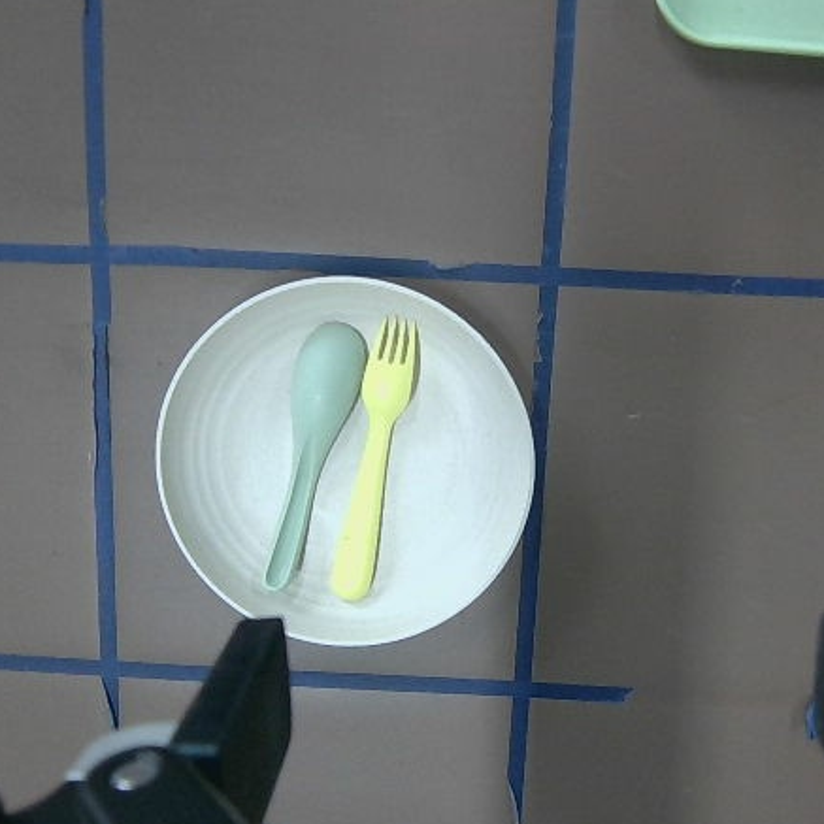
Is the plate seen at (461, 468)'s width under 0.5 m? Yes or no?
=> yes
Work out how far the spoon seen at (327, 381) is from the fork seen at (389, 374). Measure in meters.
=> 0.033
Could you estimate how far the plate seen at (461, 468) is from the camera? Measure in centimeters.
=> 48.6
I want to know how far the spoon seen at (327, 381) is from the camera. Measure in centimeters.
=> 46.1
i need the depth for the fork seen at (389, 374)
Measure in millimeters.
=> 462
